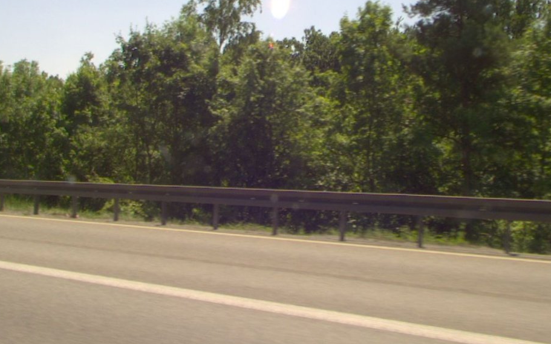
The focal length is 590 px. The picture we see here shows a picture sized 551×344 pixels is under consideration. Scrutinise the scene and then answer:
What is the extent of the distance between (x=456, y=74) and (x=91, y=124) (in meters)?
16.4

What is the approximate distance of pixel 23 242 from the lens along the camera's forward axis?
364 inches

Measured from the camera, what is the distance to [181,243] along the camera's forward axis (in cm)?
936

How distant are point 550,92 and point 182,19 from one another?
13.2 metres

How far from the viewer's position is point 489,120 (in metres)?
16.8

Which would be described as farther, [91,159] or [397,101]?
[91,159]

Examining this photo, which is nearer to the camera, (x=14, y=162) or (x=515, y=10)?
(x=14, y=162)

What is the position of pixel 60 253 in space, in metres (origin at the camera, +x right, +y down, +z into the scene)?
(-3.03, 1.09, 8.32)

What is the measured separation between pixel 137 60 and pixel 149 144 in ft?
10.1

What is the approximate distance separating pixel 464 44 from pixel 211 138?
809 cm

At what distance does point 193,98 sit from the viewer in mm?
20793

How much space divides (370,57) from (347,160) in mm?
3091

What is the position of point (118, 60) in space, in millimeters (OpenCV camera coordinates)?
(-5824, -3943, 21554)

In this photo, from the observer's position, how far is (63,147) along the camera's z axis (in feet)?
94.6

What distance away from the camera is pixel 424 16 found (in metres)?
19.4

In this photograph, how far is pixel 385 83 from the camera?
19.4 metres

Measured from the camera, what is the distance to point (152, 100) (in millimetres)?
22022

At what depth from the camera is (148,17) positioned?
70.3 ft

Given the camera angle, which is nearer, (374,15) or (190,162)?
(374,15)

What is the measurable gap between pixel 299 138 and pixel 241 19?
341 inches

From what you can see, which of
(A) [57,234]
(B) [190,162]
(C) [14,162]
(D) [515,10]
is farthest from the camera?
(D) [515,10]

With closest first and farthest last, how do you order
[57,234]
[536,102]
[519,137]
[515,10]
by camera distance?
[57,234] → [536,102] → [519,137] → [515,10]

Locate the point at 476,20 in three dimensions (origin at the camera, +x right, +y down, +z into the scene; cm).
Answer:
(657, -476, 1946)
